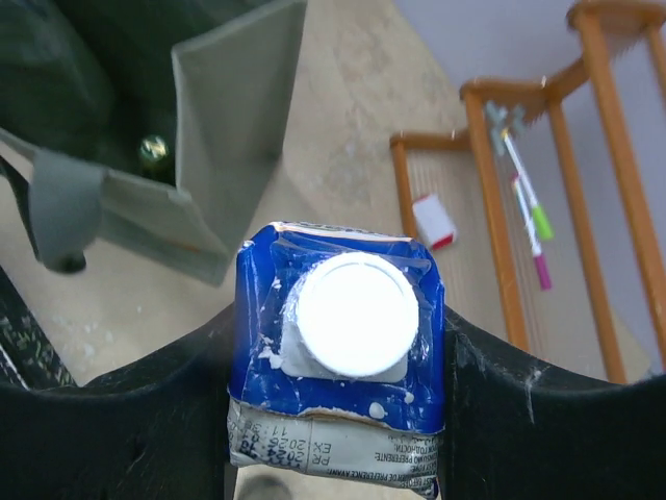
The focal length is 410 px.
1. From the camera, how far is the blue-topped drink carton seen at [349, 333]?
3.8 inches
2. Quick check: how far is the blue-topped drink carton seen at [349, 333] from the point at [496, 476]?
1.6 inches
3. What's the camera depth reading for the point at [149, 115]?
21.6 inches
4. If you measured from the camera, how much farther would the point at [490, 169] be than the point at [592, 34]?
4.0 inches
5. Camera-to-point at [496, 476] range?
2.9 inches
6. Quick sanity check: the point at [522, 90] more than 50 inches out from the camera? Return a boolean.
false
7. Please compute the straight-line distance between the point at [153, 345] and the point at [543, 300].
18.4 inches
